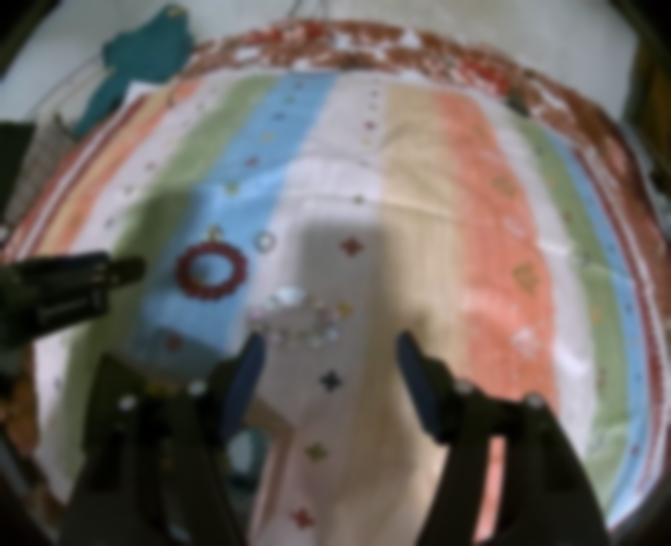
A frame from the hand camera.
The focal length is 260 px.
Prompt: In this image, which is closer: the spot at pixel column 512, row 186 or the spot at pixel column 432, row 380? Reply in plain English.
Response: Looks like the spot at pixel column 432, row 380.

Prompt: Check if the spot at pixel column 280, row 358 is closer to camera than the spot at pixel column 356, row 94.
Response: Yes.

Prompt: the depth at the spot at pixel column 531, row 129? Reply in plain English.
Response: That's 37.6 centimeters.

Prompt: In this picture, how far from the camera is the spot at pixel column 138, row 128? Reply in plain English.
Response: Depth: 37.3 centimeters.

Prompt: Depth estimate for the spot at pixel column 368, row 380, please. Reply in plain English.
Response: Roughly 18.1 centimeters.

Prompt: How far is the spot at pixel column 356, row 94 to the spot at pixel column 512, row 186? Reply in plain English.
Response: It's about 30.0 centimeters.

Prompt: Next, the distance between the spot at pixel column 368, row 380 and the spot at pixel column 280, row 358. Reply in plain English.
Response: Around 6.8 centimeters.

